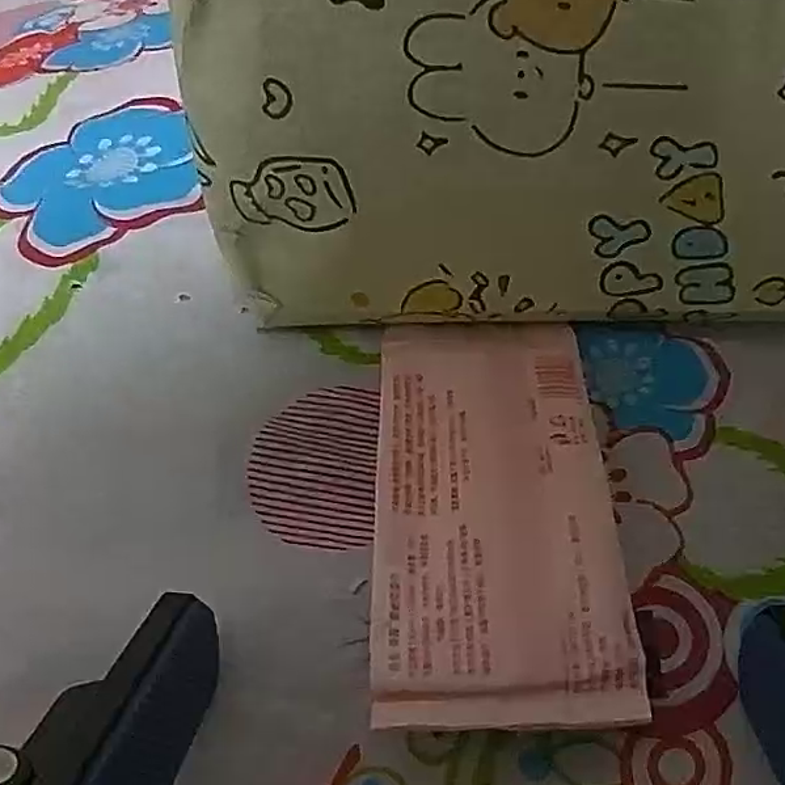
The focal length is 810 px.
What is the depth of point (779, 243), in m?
0.148
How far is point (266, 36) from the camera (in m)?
0.113
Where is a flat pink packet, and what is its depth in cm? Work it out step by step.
Position in the image: (490, 526)
Opposite edges: (375, 529), (616, 527)
Apparent span = √((616 − 375)² + (529 − 527)²) = 241 px
True span ≈ 3.8 cm
Depth = focal length × true span / apparent span = 810 × 3.8 / 241 = 12.8 cm
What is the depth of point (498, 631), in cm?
11.3
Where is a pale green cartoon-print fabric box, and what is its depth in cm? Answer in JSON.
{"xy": [599, 67], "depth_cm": 12.0}
